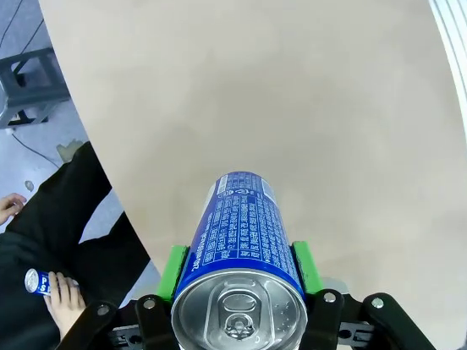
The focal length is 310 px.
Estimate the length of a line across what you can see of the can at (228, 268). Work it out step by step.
Actual size ≈ 4.4 cm
Opposite edges: (183, 268), (295, 268)
Size in pixels = 295 - 183 = 112 px
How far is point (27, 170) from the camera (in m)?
1.613
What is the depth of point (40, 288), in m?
0.501
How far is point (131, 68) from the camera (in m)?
0.439
